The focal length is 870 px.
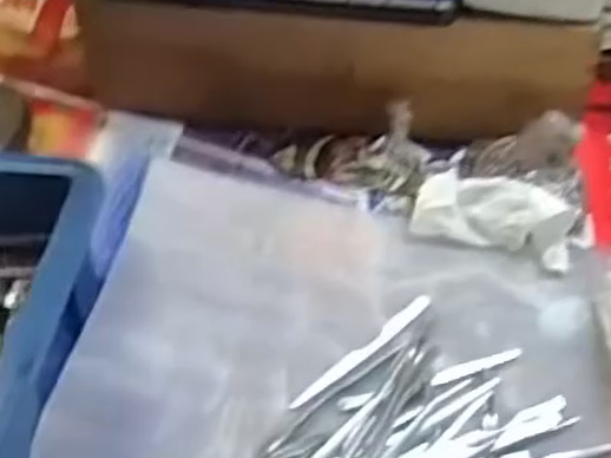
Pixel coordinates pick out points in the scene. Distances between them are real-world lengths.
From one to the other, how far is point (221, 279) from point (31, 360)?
0.453 ft

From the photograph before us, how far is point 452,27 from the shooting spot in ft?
1.85

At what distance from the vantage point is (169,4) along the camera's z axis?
57.7 centimetres

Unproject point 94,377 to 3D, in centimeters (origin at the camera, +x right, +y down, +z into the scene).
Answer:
(-10.7, 7.7, 46.5)

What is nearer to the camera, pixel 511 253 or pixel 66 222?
pixel 66 222

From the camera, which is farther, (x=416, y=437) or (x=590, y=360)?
(x=590, y=360)

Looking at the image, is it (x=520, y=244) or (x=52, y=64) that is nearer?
(x=520, y=244)

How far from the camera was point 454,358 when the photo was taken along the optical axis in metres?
0.47

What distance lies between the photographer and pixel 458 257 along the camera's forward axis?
1.768ft

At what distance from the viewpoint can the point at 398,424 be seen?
0.43 m

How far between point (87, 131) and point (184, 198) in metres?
0.12

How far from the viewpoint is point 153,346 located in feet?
1.59

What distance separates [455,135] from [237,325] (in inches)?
8.32

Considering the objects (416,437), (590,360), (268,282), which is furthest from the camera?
(268,282)

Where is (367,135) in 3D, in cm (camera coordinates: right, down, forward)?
(4.5, -6.6, 62.0)

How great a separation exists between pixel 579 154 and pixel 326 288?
223mm

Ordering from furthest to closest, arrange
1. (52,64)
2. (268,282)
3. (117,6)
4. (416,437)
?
(52,64) > (117,6) > (268,282) > (416,437)

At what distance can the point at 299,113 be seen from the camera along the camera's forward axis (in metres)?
0.63

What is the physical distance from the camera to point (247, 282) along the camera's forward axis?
521 mm

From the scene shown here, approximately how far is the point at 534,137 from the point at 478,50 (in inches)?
2.65

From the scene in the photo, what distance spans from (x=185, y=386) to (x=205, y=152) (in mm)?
198

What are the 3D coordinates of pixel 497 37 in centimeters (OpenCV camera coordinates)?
(12.4, -12.3, 55.8)

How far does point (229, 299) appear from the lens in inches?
20.19
